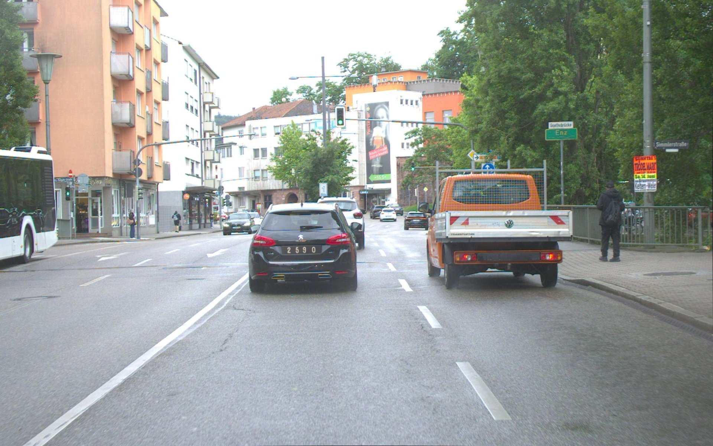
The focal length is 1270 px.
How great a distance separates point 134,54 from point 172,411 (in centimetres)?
6898

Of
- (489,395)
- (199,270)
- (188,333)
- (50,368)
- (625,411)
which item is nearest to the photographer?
(625,411)

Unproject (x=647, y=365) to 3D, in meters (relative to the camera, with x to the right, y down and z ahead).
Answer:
(2.63, 1.31, 11.44)

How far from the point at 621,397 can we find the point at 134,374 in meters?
4.23

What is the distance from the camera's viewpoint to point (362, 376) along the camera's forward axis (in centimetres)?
1090

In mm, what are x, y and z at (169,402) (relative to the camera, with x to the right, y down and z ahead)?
(-1413, 1397, 9739)

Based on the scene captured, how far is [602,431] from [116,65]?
6853 centimetres

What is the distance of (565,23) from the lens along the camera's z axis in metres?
59.6

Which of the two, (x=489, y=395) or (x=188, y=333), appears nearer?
(x=489, y=395)

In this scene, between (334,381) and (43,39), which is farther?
(43,39)

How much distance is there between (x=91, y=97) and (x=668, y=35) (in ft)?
156

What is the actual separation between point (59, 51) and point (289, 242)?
46.2 m

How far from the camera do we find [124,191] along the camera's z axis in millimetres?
77268

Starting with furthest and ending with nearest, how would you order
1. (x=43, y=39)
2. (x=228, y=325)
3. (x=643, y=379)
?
(x=43, y=39) > (x=228, y=325) > (x=643, y=379)

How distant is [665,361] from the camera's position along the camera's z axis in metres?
11.7

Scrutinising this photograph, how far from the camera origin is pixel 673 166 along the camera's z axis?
32202 millimetres

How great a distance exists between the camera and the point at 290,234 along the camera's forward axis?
1966 centimetres

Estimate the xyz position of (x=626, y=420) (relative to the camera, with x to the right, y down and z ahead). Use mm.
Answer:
(1872, 1373, 8737)

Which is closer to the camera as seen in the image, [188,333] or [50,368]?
[50,368]

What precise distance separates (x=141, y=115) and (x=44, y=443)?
229 ft

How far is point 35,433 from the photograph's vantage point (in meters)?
8.28

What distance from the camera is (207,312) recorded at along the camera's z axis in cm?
1731

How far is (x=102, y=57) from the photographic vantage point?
73807 mm
